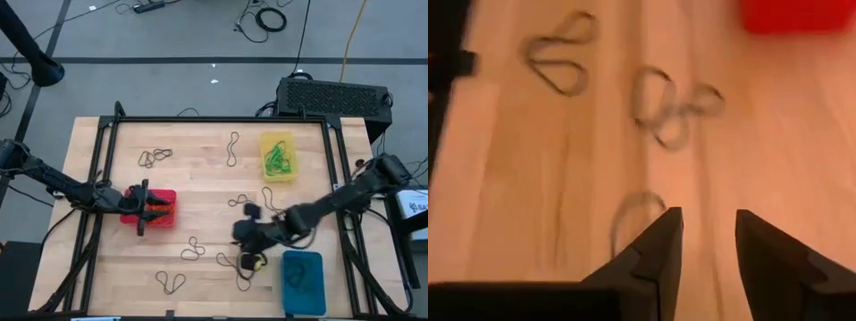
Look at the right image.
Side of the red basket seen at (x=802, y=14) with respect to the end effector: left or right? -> right
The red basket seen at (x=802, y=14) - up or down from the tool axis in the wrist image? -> up
